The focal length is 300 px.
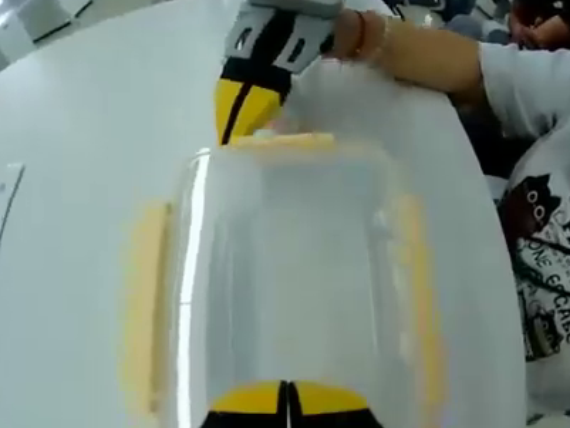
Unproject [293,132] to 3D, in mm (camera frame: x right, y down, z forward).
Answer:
(8, -79, 286)

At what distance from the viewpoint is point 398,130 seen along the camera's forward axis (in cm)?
28.7

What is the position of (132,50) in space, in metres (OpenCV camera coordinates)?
(-0.248, -0.278, 0.399)

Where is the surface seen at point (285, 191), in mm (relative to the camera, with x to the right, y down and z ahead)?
(0, -19, 256)

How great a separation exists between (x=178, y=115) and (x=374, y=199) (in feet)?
0.739

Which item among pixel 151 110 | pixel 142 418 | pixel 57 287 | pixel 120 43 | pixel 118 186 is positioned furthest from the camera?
pixel 120 43

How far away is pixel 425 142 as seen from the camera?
0.917ft

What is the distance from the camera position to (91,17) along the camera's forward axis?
2384mm

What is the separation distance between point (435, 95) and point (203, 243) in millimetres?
312

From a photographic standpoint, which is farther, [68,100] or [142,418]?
[68,100]

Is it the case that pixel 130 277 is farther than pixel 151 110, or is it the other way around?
pixel 151 110

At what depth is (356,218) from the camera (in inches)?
9.54

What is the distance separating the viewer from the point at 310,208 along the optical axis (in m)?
0.248

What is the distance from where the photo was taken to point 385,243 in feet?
0.758

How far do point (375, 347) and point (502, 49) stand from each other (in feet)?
1.292

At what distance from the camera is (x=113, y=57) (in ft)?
1.304

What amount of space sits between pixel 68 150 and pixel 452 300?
44.4 cm

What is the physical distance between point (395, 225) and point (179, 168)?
0.664ft

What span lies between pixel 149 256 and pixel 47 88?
1.486 feet

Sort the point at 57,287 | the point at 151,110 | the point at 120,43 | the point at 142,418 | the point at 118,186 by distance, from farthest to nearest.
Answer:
1. the point at 120,43
2. the point at 151,110
3. the point at 118,186
4. the point at 57,287
5. the point at 142,418

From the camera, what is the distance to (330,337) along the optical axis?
19.9 centimetres

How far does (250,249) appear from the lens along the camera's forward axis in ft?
0.764
